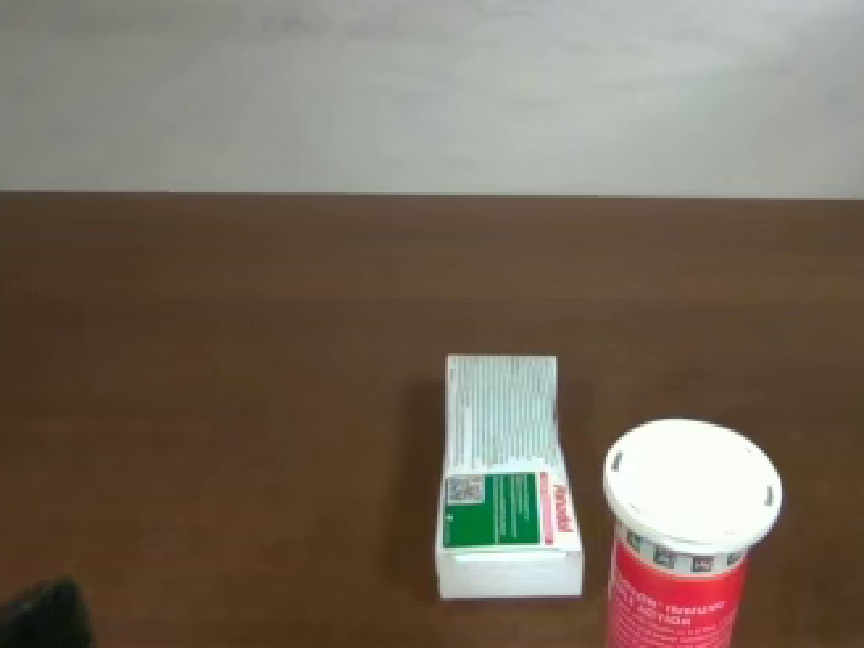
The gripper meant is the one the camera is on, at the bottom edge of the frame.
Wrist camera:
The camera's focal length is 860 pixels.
> Give me the fingertip distance to the white cap at (x=691, y=475). Measure in mm.
77
